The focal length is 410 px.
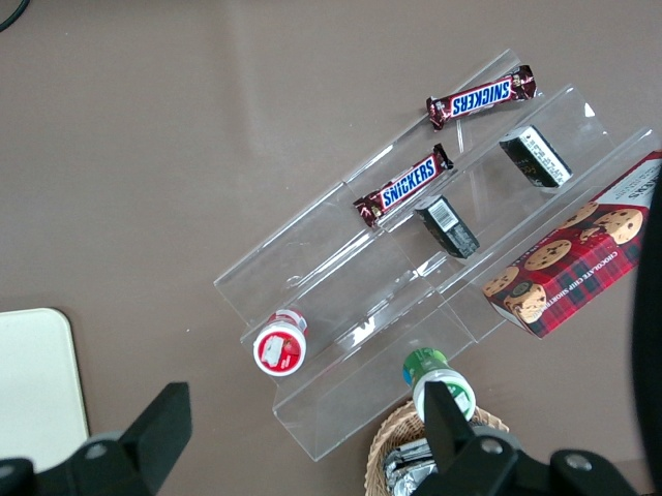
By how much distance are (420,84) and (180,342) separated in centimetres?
50.7

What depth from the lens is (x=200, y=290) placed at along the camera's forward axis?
0.595 metres

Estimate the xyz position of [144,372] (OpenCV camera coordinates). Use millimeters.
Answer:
(-283, 188, 606)

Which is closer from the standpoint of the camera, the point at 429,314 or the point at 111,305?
the point at 429,314

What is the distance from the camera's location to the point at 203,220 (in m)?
0.587

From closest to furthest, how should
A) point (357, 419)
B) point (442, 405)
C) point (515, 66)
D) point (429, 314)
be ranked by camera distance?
point (442, 405) < point (429, 314) < point (357, 419) < point (515, 66)

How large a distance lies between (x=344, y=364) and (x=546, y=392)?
323 mm

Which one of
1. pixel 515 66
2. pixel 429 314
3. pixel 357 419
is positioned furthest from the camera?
pixel 515 66

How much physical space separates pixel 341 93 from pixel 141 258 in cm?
37.0

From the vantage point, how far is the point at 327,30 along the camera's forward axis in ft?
1.871

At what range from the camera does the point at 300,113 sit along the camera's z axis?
580 millimetres

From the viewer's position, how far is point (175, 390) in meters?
0.130

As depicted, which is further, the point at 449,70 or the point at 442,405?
the point at 449,70

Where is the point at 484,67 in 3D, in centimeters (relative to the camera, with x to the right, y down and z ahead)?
(20.6, -24.9, 57.9)

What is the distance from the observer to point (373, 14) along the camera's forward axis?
57.0 cm

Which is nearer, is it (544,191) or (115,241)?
(544,191)

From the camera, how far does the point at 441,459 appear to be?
12.0 cm

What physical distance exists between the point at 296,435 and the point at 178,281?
270 mm

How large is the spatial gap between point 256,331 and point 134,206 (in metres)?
0.249

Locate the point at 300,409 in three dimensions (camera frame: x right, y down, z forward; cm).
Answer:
(-4.5, 20.2, 50.4)

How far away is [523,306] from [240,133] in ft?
1.406

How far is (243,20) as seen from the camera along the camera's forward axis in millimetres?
567

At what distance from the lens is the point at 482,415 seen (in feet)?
1.891
